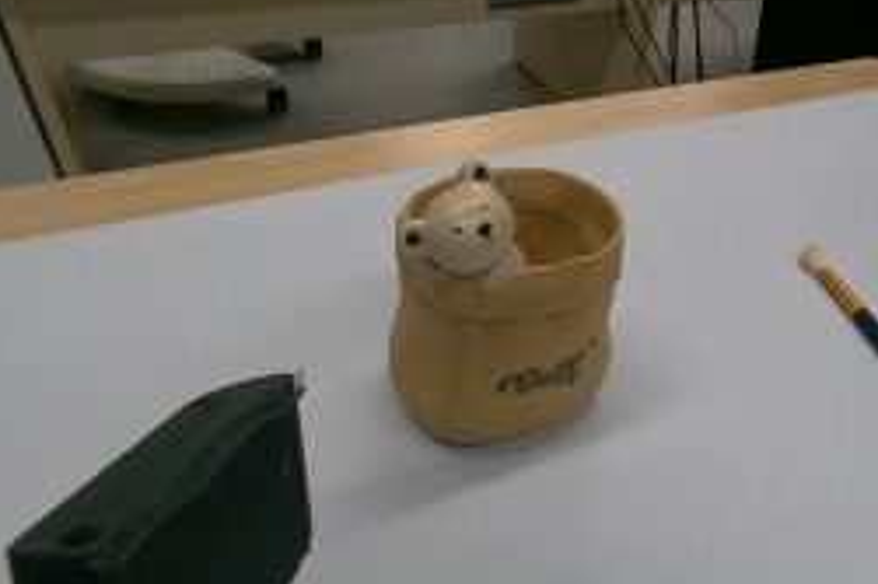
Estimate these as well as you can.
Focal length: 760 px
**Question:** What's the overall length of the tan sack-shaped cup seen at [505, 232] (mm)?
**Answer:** 100 millimeters

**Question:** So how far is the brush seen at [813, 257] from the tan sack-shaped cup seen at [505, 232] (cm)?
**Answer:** 22.3 centimeters

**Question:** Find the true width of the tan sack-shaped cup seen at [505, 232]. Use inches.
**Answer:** 2.8 inches

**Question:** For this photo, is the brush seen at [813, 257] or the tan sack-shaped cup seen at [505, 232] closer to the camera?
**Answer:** the tan sack-shaped cup

